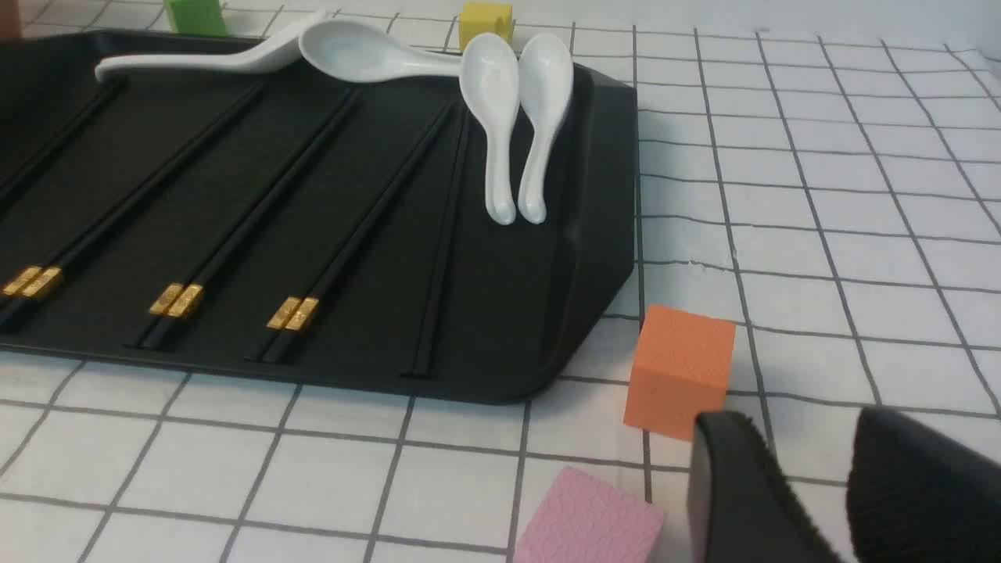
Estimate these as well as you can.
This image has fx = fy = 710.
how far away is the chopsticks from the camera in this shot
Looks like 15.0 inches.
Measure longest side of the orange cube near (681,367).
I make the orange cube near (681,367) about 2.0 inches.
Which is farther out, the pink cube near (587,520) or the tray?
The farther one is the tray.
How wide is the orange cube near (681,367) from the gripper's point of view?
I'd put it at 1.4 inches.
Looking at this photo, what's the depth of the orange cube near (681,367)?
Roughly 10.7 inches from the viewpoint.
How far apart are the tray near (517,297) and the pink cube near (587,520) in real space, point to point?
Just about 5.4 inches.
